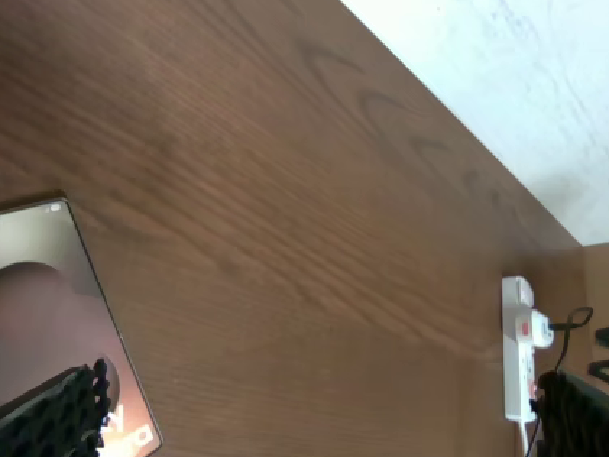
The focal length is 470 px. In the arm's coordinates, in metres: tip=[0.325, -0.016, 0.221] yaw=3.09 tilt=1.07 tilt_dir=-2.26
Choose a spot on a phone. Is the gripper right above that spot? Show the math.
Phone: at (3, 272)
Going straight down, the gripper lands at: (6, 388)
Offset right in the picture ≈ -0.015 m
Offset up in the picture ≈ 0.058 m
Picture right, in the arm's axes = (cos(yaw), sin(yaw)) = (cos(3.09), sin(3.09)) = (-0.999, 0.052)
Picture up, in the arm's axes = (-sin(yaw), cos(yaw)) = (-0.052, -0.999)
Move = offset right × picture right + offset up × picture up = -0.015 × (-0.999, 0.052) + 0.058 × (-0.052, -0.999) = (0.012, -0.059) m
Target = tip + move = (0.325, -0.016) + (0.012, -0.059) = (0.337, -0.075) m
Distance to move = √(0.012² + (-0.059)²) = 0.060 m
Lined up (within 0.02 m)? 0.060 ≥ 0.02, so no
